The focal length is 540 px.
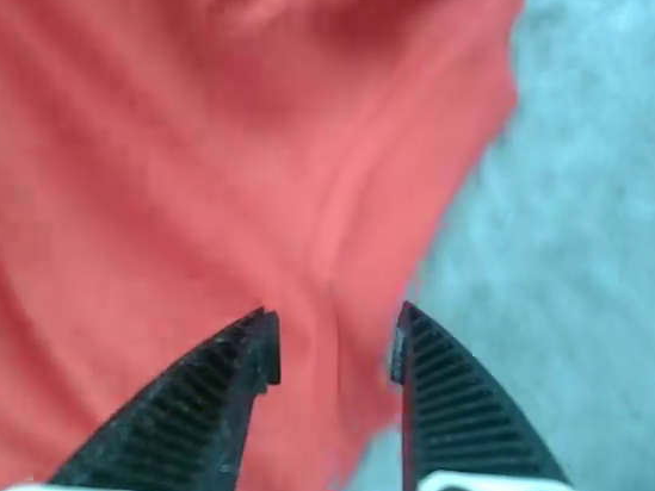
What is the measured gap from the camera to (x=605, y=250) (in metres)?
0.159

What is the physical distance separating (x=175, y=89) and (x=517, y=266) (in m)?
0.106

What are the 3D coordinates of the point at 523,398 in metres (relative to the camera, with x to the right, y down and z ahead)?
(0.062, 0.049, 0.174)

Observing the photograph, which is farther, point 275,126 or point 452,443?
point 275,126

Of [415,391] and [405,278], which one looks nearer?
[415,391]

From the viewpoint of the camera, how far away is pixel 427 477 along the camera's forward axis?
82 millimetres

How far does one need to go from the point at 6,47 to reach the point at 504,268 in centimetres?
14.4

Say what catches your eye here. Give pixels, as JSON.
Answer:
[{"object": "red shirt", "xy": [154, 176]}]

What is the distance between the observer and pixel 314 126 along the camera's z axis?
14.2 centimetres

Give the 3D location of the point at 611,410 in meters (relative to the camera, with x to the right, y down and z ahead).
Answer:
(0.092, 0.053, 0.177)

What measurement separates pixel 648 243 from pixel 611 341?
3.2cm

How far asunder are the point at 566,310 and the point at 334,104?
0.303 feet

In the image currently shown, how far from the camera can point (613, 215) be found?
0.156 m

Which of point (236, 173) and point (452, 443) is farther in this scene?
point (236, 173)

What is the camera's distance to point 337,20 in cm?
13.1

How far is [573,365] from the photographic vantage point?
0.171 metres

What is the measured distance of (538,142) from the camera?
0.484 feet

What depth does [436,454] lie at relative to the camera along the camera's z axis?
86 mm
